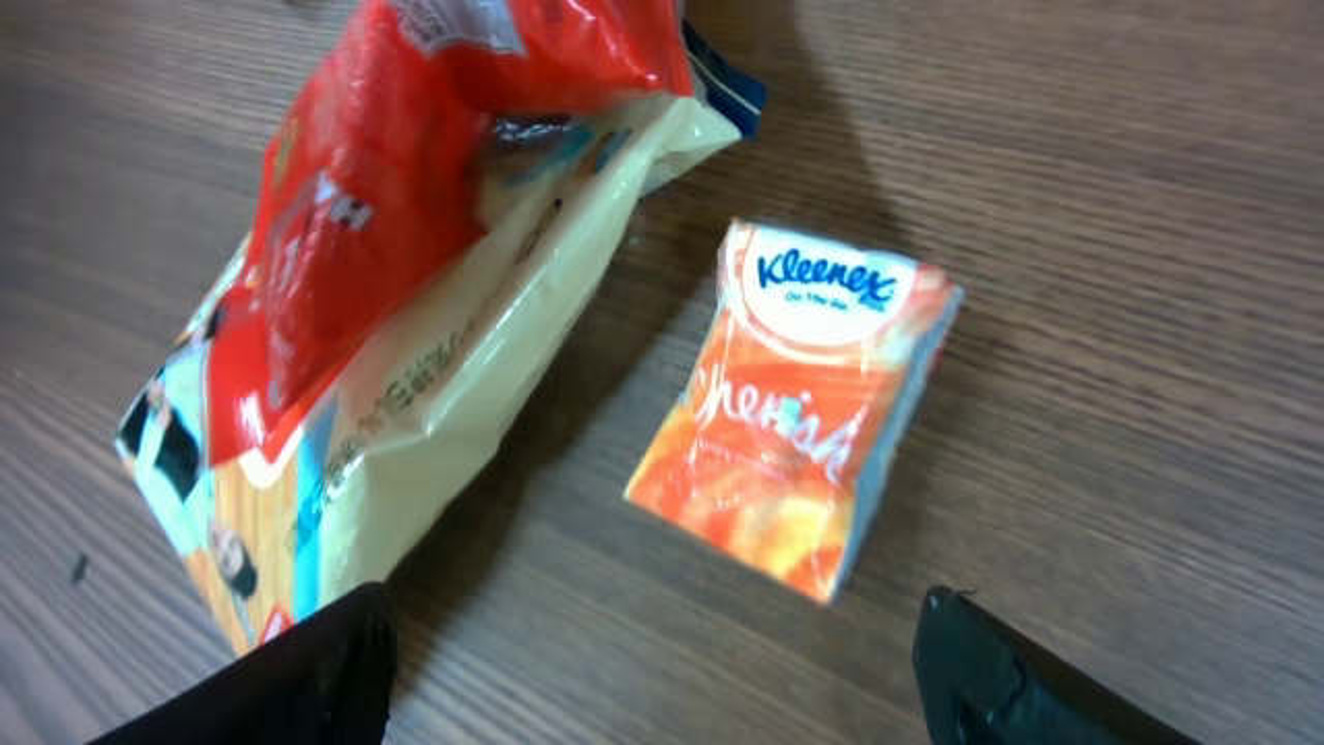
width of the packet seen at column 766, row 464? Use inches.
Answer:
1.9 inches
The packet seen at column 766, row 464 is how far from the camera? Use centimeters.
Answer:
14.1 centimeters
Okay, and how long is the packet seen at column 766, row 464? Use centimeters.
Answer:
7.1 centimeters
